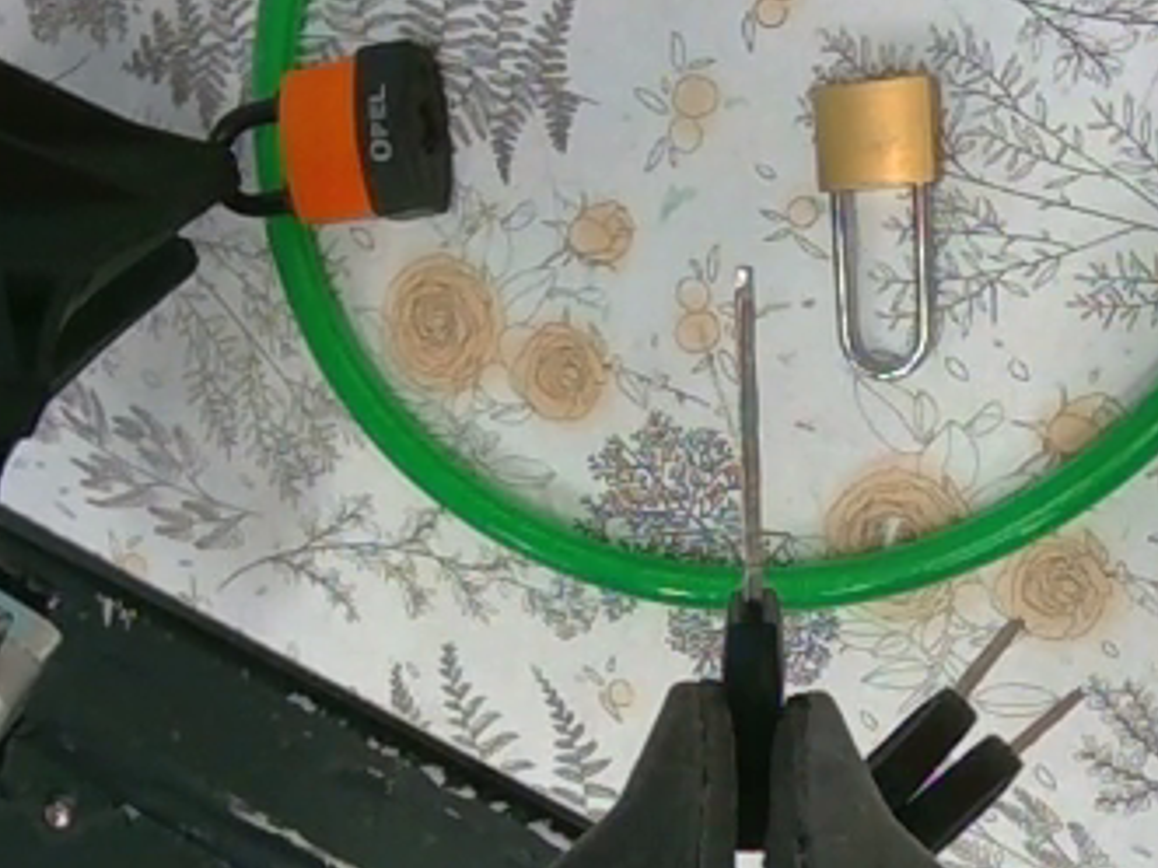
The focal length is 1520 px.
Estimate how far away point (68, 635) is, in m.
0.492
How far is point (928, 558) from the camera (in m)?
0.377
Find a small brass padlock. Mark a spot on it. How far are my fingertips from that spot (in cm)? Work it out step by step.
Where the fingertips would meet: pixel (762, 722), depth ≈ 14.9 cm
Small brass padlock: pixel (872, 113), depth ≈ 36.6 cm
Ahead = object depth − fingertip depth = 36.6 − 14.9 = 21.7 cm
Right of the fingertips ≈ 2.6 cm
Down from the fingertips ≈ -12.0 cm
Total distance = √(ahead² + right² + down²) = √(21.7² + 2.6² + (-12.0)²) = 24.9 cm
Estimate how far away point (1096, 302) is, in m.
0.365
